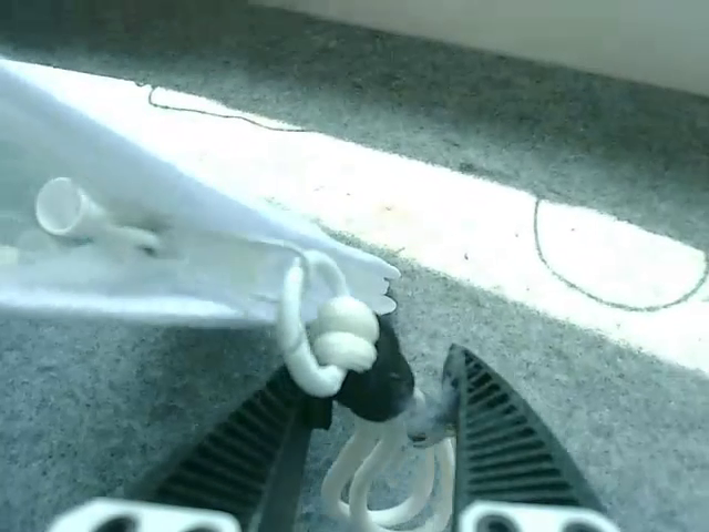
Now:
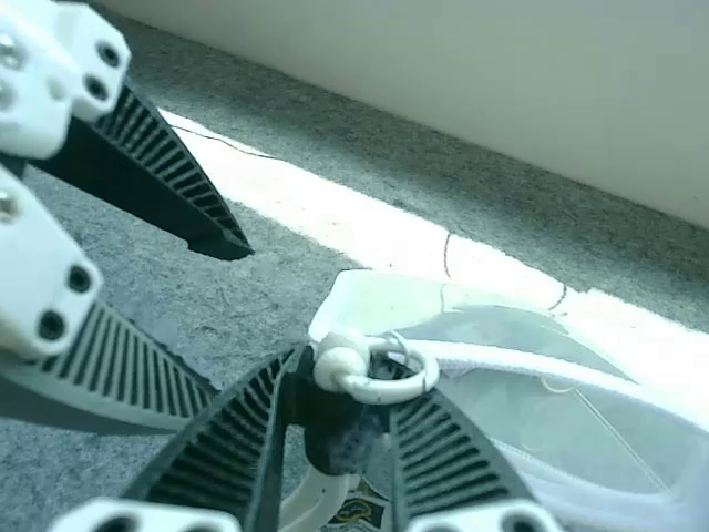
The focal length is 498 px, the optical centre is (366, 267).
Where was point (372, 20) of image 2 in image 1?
out of view
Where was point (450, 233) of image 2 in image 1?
[538, 199]
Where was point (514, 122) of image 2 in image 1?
[609, 29]
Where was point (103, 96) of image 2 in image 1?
moved
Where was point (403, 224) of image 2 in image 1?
[476, 196]
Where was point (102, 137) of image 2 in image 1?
moved
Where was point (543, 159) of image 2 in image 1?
[652, 72]
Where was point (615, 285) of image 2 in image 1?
out of view
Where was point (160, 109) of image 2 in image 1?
[170, 90]
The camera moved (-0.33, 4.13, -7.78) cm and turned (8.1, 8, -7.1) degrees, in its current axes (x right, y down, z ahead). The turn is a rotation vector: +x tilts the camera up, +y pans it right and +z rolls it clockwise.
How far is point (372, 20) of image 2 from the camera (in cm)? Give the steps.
Match in image 1: out of view, so can't triangulate
Estimated depth ~ 47.9 cm
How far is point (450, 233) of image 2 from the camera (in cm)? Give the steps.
Match in image 1: (538, 199)
Lens distortion: small
Corrected for the turn = (538, 199) rotated by (-8.1, -8, 7.1) degrees = (465, 288)
Parallax in y = 288 - 233 = 55 px
Pixels from centre = 288 - 267 = 21 px
Depth = (focal length * move down - pixels from centre * move ahead) / parallax = (498 * 4.13 - 21 * (-7.78)) / 55 = (2056.74 - (-163.38)) / 55 = 2220.12 / 55 = 40.4 cm
